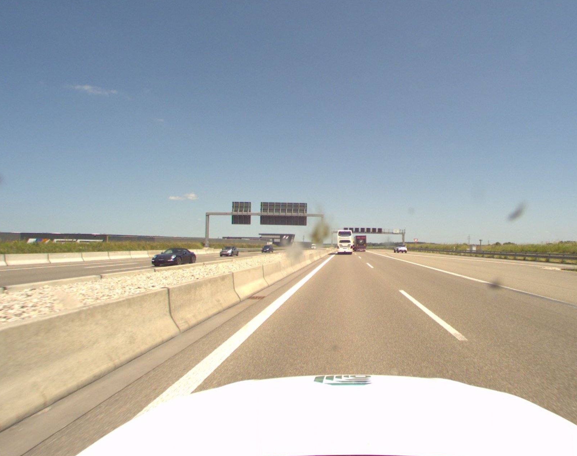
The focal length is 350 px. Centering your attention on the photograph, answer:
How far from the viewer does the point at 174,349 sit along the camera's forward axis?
548 centimetres

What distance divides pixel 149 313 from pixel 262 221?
61.8 meters

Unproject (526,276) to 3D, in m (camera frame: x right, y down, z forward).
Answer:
(11.53, 2.29, 15.32)

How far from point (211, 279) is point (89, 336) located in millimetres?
3934

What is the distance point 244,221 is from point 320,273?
50.0 m

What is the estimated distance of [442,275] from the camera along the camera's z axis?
16.5 m

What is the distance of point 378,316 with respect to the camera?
7383 mm

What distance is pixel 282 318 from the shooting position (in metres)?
7.46

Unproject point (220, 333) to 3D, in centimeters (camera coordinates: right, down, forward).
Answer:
(-114, 182, 623)

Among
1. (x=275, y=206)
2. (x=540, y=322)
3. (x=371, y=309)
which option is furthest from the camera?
(x=275, y=206)

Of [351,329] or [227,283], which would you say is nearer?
[351,329]

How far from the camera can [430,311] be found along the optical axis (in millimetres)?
7503

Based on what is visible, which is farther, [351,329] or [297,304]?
[297,304]

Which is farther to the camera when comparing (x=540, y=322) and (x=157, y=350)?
(x=540, y=322)

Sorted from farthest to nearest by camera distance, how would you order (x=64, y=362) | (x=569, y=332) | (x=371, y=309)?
(x=371, y=309) > (x=569, y=332) > (x=64, y=362)

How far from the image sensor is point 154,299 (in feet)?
19.6

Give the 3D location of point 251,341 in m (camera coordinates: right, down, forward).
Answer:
(-0.56, 1.80, 5.69)

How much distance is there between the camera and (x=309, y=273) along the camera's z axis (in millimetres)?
19964

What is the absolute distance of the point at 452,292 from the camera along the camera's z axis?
420 inches

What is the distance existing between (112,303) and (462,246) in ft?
212

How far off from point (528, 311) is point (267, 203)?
2418 inches

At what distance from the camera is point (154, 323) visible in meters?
5.91

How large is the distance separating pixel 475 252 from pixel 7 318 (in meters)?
52.1
